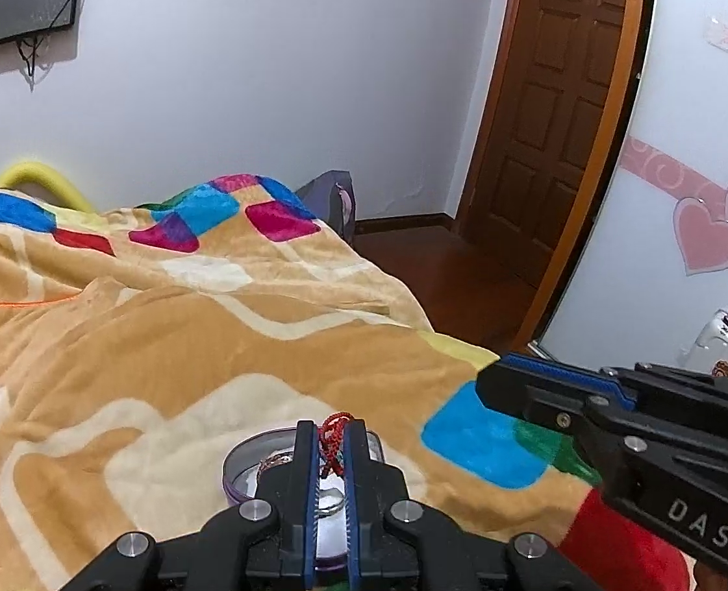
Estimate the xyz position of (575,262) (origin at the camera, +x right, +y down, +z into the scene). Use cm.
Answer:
(66.1, -11.5, 112.1)

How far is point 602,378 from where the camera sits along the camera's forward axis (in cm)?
12.7

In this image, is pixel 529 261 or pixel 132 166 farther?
pixel 529 261

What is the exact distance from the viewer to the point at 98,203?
1.15m

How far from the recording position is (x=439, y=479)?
9.90 inches

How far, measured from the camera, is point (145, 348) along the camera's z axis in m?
0.28

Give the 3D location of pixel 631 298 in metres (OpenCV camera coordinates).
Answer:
(0.784, -0.010, 0.980)

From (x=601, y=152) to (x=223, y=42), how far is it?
1243 mm

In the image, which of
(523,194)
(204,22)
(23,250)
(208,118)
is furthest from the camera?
(523,194)

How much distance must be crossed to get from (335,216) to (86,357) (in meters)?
1.28

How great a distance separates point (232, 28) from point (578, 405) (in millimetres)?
1484

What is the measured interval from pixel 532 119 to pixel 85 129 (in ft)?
6.21

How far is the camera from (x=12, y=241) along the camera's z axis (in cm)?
37.6

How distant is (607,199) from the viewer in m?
1.00

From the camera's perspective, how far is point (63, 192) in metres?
1.02

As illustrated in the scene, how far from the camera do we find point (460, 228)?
89.19 inches

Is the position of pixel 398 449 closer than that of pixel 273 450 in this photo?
No

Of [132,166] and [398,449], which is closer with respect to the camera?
[398,449]

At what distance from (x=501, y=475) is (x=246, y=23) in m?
1.48

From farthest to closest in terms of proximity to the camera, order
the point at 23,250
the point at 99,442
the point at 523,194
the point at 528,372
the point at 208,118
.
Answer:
1. the point at 523,194
2. the point at 208,118
3. the point at 23,250
4. the point at 99,442
5. the point at 528,372

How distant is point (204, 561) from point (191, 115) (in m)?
1.46

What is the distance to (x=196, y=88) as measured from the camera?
116.4cm

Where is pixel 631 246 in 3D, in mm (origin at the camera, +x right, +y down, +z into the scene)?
(772, -157, 959)
